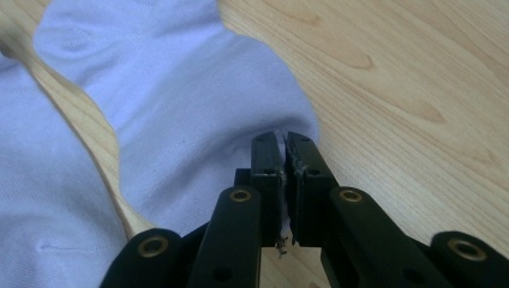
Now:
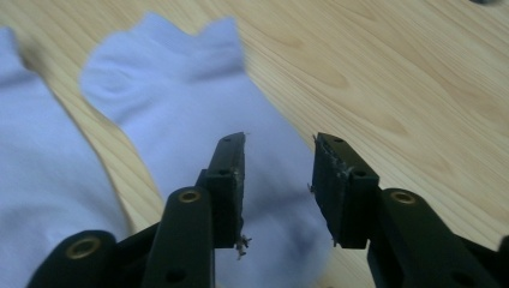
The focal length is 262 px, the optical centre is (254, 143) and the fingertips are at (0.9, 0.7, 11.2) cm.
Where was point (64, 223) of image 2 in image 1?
[53, 234]
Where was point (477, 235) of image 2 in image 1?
out of view
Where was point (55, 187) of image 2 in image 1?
[42, 193]
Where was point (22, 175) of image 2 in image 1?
[5, 180]
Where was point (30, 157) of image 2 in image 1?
[14, 159]
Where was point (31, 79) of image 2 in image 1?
[14, 69]
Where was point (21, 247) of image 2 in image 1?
[6, 262]
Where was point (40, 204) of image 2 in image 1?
[25, 214]
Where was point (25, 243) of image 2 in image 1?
[12, 257]
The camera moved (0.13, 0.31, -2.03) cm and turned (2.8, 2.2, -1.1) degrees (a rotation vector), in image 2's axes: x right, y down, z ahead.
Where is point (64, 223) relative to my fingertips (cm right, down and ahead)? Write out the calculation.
Same point in image 1: (53, 234)
Lens distortion: small
Without the rotation = (53, 234) rotated by (-2.8, -2.2, 1.1) degrees = (31, 248)
Disparity in x = 31 - 64 = -33 px
Pixels from centre = 31 - 254 = -223 px
Depth = (focal length * move right - pixels from centre * move ahead) / disparity = (262 * 0.13 - (-223) * (-2.03)) / (-33) = (34.06 - 452.69) / (-33) = -418.63 / (-33) = 12.7 cm
Right of the camera = (x - centre x) * depth / focal length = (64 - 254) * 12.7 / 262 = -9.2 cm
Down from the camera = (y - centre y) * depth / focal length = (223 - 143) * 12.7 / 262 = 3.9 cm
From the fingertips = (right, down, depth) - fingertips = (-9.2, 3.9, 12.7) - (0.9, 0.7, 11.2) = (-10.1, 3.2, 1.5) cm
Would closing now pinch that exact spot? no
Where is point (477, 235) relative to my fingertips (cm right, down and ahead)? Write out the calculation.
Same point in image 1: out of view, so can't triangulate
Estimated depth ≈ 15.8 cm
Right of the camera ≈ 13.6 cm
Down from the camera ≈ 5.6 cm
From the fingertips = (right, down, depth) - fingertips = (13.6, 5.6, 15.8) - (0.9, 0.7, 11.2) = (12.7, 4.9, 4.6) cm
Would closing now pinch that exact spot? no
